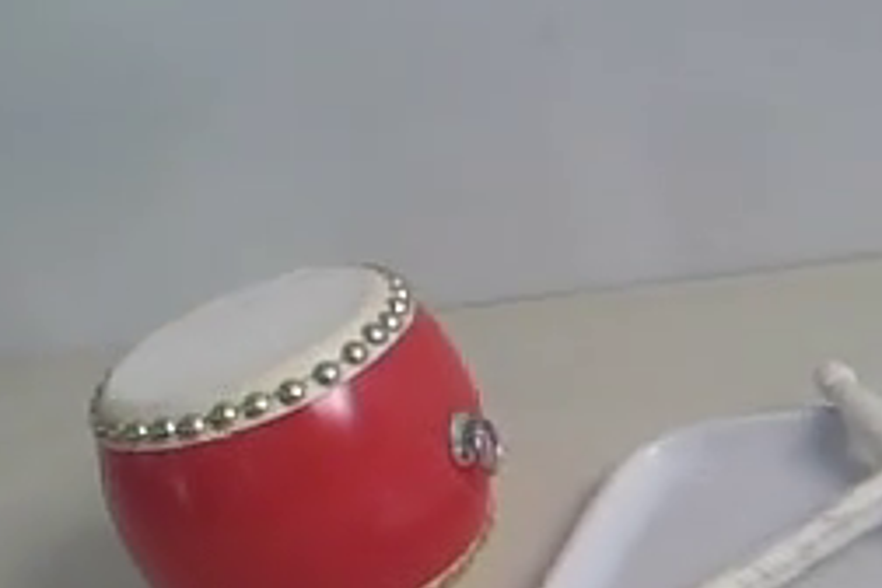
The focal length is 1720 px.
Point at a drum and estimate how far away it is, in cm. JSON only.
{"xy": [292, 442], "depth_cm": 57.1}
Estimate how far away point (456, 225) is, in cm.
85.5
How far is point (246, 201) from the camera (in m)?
0.919
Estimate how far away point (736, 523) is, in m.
0.588
